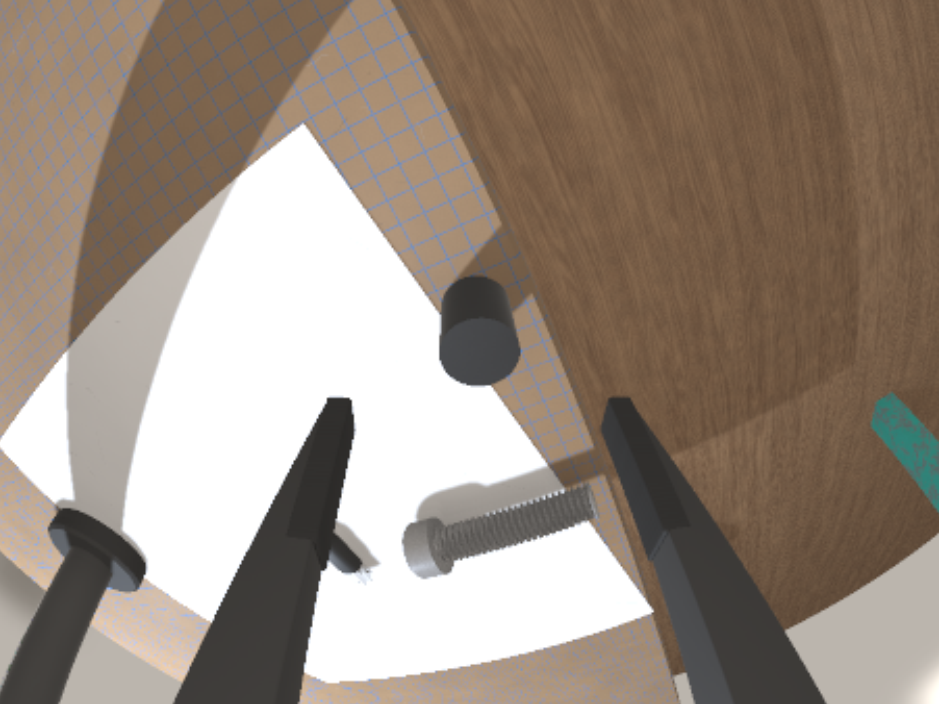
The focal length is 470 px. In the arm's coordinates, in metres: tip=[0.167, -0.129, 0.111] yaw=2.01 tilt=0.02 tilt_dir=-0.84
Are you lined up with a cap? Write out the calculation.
Cap: pixel (477, 332)
Going straight down, the gripper lands at: (475, 341)
Error right in the image ~ 0.000 m
Error up in the image ~ 0.003 m
Image right, in the arm's axes = (cos(yaw), sin(yaw)) = (cos(2.01), sin(2.01)) = (-0.425, 0.905)
Image up, in the arm's axes = (-sin(yaw), cos(yaw)) = (-0.905, -0.425)
Move = error right * image right + error up * image up = 0.000 * (-0.425, 0.905) + 0.003 * (-0.905, -0.425) = (-0.003, -0.001) m
New position = tip + move = (0.167, -0.129) + (-0.003, -0.001) = (0.164, -0.130) m
Distance to move = sqrt((-0.003)**2 + (-0.001)**2) = 0.003 m
Lined up (within 0.02 m)? 0.003 < 0.02, so yes
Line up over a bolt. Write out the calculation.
Bolt: pixel (492, 532)
Going straight down, the gripper lands at: (475, 341)
Error right in the image ~ 0.015 m
Error up in the image ~ -0.112 m
Image right, in the arm's axes = (cos(yaw), sin(yaw)) = (cos(2.01), sin(2.01)) = (-0.425, 0.905)
Image up, in the arm's axes = (-sin(yaw), cos(yaw)) = (-0.905, -0.425)
Move = error right * image right + error up * image up = 0.015 * (-0.425, 0.905) + (-0.112) * (-0.905, -0.425) = (0.095, 0.061) m
New position = tip + move = (0.167, -0.129) + (0.095, 0.061) = (0.262, -0.068) m
Distance to move = sqrt(0.095**2 + 0.061**2) = 0.113 m
Already lined up (within 0.02 m)? 0.113 >= 0.02, so no
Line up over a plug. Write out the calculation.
Plug: pixel (348, 561)
Going straight down, the gripper lands at: (475, 341)
Error right in the image ~ -0.062 m
Error up in the image ~ -0.162 m
Image right, in the arm's axes = (cos(yaw), sin(yaw)) = (cos(2.01), sin(2.01)) = (-0.425, 0.905)
Image up, in the arm's axes = (-sin(yaw), cos(yaw)) = (-0.905, -0.425)
Move = error right * image right + error up * image up = -0.062 * (-0.425, 0.905) + (-0.162) * (-0.905, -0.425) = (0.173, 0.013) m
New position = tip + move = (0.167, -0.129) + (0.173, 0.013) = (0.340, -0.116) m
Distance to move = sqrt(0.173**2 + 0.013**2) = 0.173 m
Already lined up (within 0.02 m)? 0.173 >= 0.02, so no
